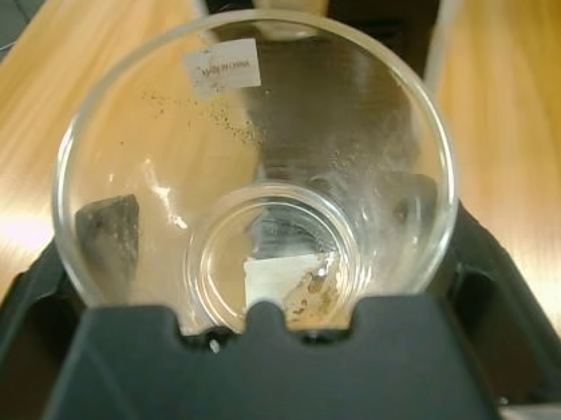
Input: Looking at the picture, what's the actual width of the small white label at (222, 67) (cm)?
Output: 1.2
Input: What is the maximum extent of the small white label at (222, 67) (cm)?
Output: 1.9
